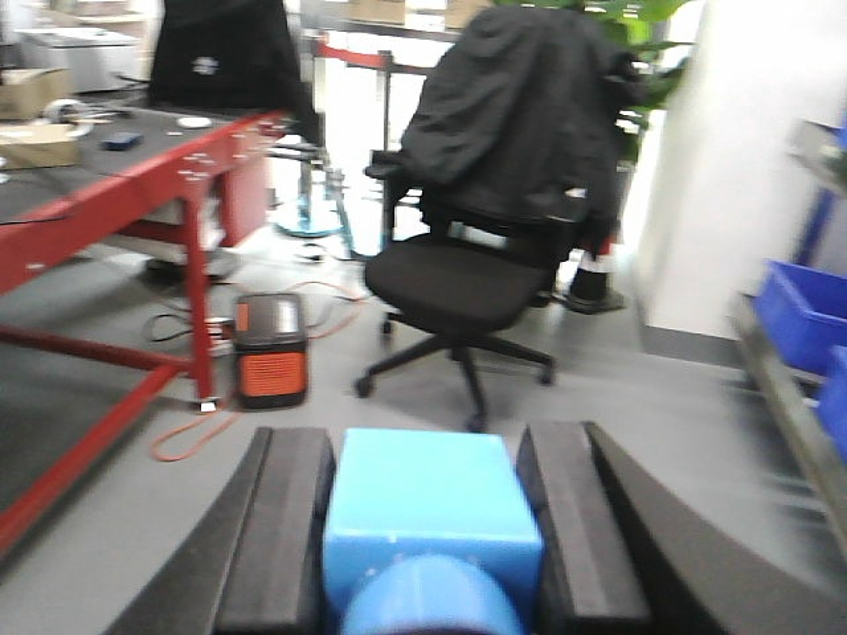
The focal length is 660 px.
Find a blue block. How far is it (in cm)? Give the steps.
Pixel: (416, 492)
Edge pixels: (327, 520), (537, 531)
Size in the image = √((537 − 327)² + (531 − 520)²) = 210 px
True size ≈ 2.8 cm
Depth = focal length × true size / size in the image = 660 × 2.8 / 210 = 8.8 cm
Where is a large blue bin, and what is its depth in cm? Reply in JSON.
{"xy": [801, 303], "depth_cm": 167.3}
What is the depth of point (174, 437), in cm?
179.8
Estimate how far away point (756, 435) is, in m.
1.991
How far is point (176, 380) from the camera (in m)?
2.036
